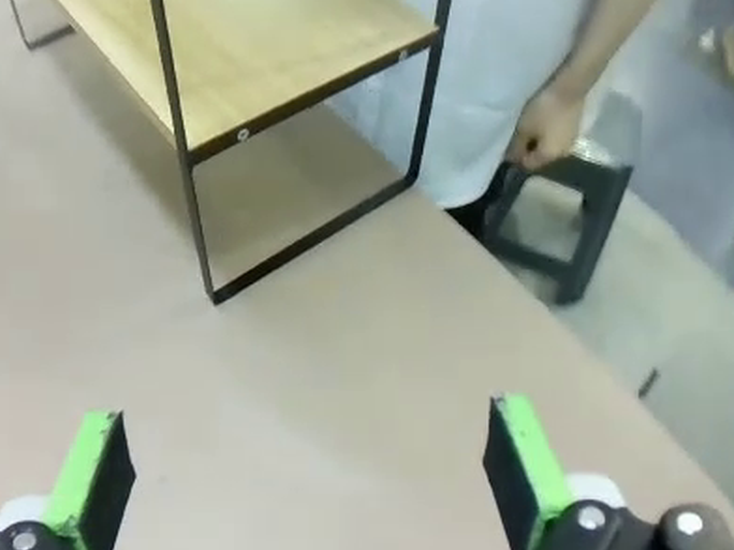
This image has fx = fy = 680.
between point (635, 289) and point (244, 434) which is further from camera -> point (635, 289)
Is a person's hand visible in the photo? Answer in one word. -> Yes
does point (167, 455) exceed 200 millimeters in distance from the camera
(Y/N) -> Y
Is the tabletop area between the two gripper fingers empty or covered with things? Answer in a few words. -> It is empty.
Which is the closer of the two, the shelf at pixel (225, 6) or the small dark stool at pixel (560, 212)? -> shelf
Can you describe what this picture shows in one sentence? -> A gripper with two black and bright green fingers is over a beige table holding a wooden shelf on a dark metal frame, while a person in pale clothing stands beside the table near a dark stool.
